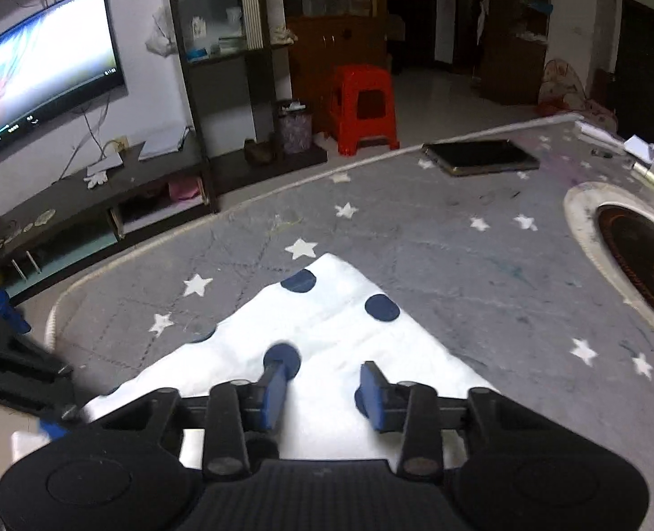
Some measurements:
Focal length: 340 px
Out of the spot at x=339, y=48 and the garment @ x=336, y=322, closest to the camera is the garment @ x=336, y=322.
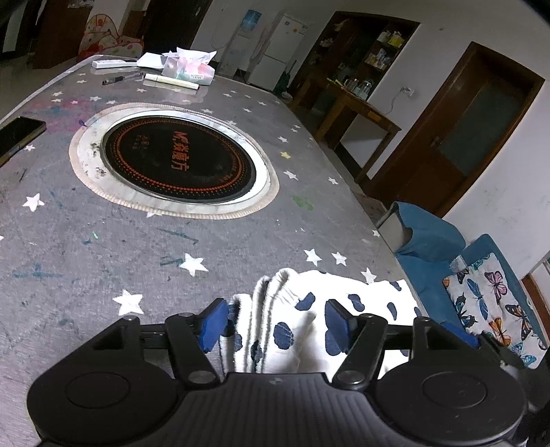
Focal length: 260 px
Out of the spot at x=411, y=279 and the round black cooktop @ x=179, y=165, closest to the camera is the round black cooktop @ x=179, y=165.
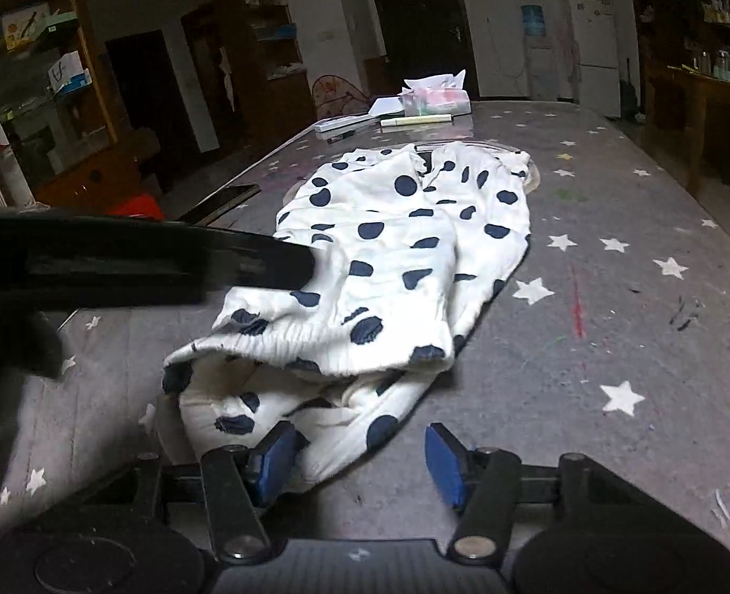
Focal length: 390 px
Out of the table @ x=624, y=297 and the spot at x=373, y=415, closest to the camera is the spot at x=373, y=415.
